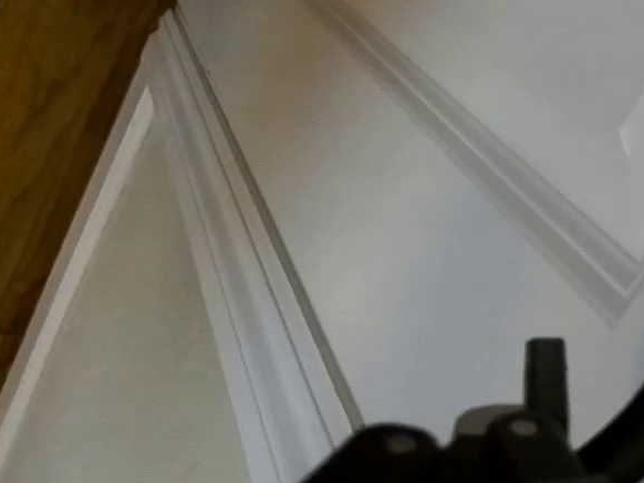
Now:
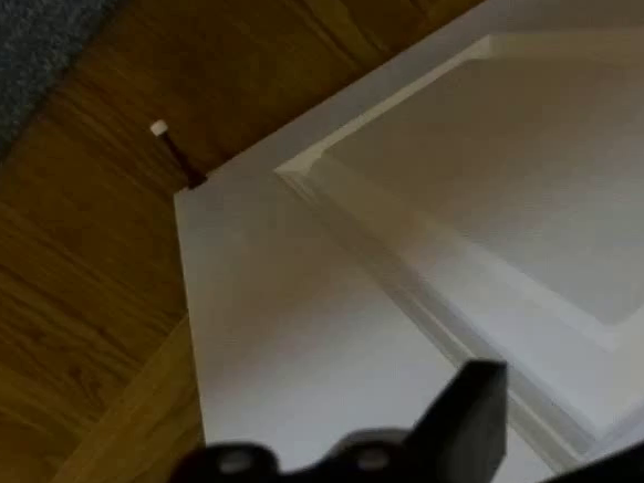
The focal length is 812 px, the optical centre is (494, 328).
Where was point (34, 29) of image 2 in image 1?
out of view
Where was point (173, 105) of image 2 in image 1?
out of view
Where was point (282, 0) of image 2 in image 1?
out of view
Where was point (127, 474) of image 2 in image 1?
[9, 192]
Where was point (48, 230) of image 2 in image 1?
out of view
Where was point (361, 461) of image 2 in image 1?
on the gripper
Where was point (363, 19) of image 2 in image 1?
out of view
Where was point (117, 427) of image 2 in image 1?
out of view
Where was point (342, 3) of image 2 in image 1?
out of view
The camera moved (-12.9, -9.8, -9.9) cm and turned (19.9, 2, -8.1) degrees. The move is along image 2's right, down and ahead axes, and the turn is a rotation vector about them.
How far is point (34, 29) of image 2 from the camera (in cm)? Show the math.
Same point in image 1: out of view, so can't triangulate
Depth by eye ≈ 83.9 cm
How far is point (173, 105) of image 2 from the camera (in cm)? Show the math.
Same point in image 1: out of view, so can't triangulate
Depth by eye ≈ 93.1 cm
